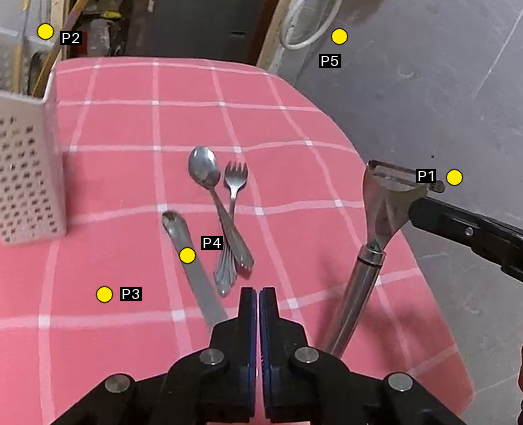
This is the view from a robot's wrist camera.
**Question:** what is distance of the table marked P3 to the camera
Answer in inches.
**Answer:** 8.0

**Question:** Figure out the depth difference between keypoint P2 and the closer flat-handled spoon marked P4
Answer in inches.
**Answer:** 11.5

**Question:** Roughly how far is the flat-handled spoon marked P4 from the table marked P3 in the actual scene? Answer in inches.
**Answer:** 3.1

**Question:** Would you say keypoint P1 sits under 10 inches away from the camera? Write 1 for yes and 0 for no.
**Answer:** 0

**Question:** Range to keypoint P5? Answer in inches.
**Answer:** 33.0

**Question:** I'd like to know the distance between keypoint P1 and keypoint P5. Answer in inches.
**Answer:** 22.4

